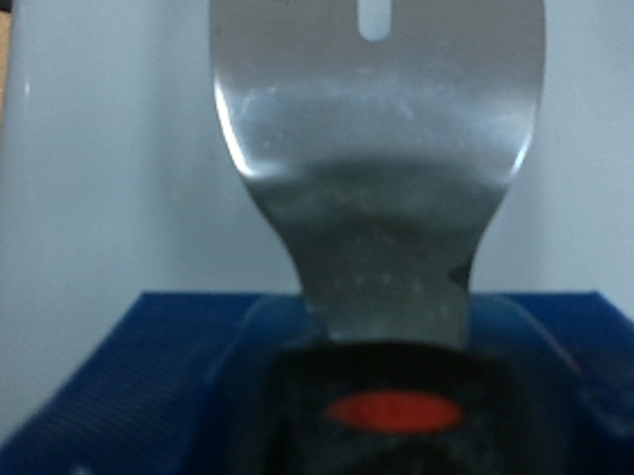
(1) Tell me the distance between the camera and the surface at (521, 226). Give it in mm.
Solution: About 164 mm.
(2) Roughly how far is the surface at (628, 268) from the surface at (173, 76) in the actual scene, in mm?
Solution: About 123 mm.
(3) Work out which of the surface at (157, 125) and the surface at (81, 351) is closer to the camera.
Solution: The surface at (81, 351).
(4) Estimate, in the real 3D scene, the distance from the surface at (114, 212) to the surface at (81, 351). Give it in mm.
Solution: About 34 mm.
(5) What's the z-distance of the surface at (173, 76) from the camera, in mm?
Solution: About 181 mm.
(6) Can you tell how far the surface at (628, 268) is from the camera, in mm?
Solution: About 159 mm.
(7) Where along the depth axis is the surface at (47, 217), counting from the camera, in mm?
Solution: About 160 mm.
